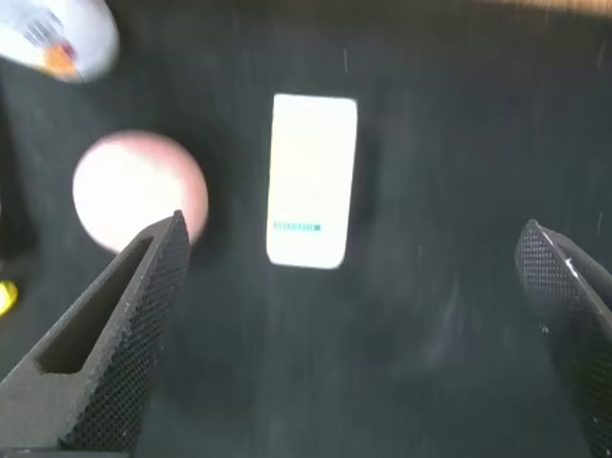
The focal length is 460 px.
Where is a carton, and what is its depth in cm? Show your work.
Position in the image: (312, 179)
Edge pixels: (304, 267), (316, 96)
Apparent span = √((316 − 304)² + (267 − 96)²) = 171 px
Real span ≈ 8.5 cm
Distance = focal length × real span / apparent span = 460 × 8.5 / 171 = 22.9 cm
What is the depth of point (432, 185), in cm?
26.1
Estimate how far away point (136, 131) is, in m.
0.261
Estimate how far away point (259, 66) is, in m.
0.252
